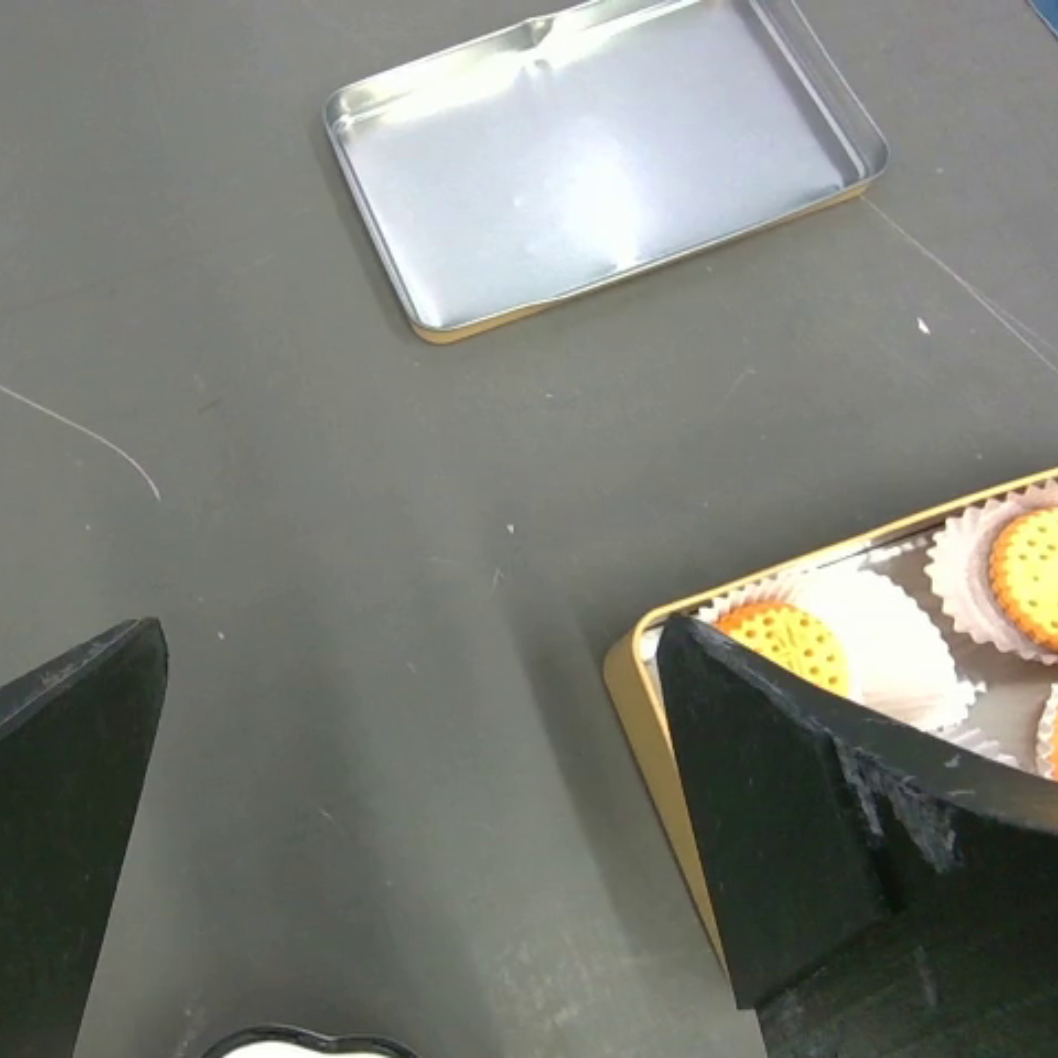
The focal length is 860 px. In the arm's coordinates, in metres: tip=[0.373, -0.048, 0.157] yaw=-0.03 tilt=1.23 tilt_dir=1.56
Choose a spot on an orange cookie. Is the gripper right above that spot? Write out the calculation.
Orange cookie: at (1043, 549)
Where the gripper would land: (439, 738)
Error right in the image ≈ 0.191 m
Error up in the image ≈ 0.054 m
Image right, in the arm's axes = (cos(yaw), sin(yaw)) = (cos(-0.03), sin(-0.03)) = (1.000, -0.030)
Image up, in the arm's axes = (-sin(yaw), cos(yaw)) = (0.030, 1.000)
Move = error right × image right + error up × image up = 0.191 × (1.000, -0.030) + 0.054 × (0.030, 1.000) = (0.193, 0.048) m
Goal = tip + move = (0.373, -0.048) + (0.193, 0.048) = (0.566, 0.000) m
Length of the move = √(0.193² + 0.048²) = 0.199 m
Lined up (within 0.02 m)? 0.199 ≥ 0.02, so no
